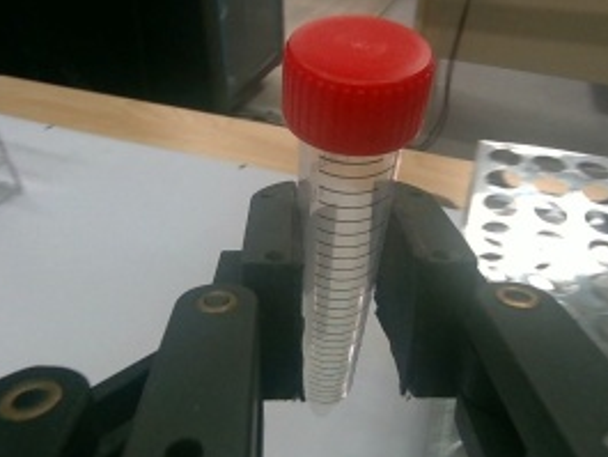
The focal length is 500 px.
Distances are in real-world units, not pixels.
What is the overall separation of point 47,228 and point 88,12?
3.951 feet

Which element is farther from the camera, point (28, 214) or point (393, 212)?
point (28, 214)

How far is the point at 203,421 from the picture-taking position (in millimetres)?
52

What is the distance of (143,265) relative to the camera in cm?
32.6

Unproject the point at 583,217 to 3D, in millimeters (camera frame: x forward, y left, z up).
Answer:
(247, -139, 6)

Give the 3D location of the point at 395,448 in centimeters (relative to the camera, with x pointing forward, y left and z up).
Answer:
(23.3, -4.3, -10.3)

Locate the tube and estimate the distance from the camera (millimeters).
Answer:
(352, 184), 76 millimeters

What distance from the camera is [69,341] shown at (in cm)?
28.0

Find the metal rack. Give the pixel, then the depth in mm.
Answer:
[595,253], 227 mm

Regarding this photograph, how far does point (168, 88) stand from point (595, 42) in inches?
47.00

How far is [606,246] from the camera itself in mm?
230

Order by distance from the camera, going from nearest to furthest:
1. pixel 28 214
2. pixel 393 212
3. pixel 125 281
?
pixel 393 212 < pixel 125 281 < pixel 28 214

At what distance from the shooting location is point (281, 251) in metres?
0.080

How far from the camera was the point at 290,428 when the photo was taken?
0.241 m

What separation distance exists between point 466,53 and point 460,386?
1.439 metres

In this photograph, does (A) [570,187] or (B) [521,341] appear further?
(A) [570,187]

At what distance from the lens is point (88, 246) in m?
0.338

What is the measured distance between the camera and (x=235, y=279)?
8.2 cm

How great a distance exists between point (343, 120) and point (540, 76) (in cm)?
235.4
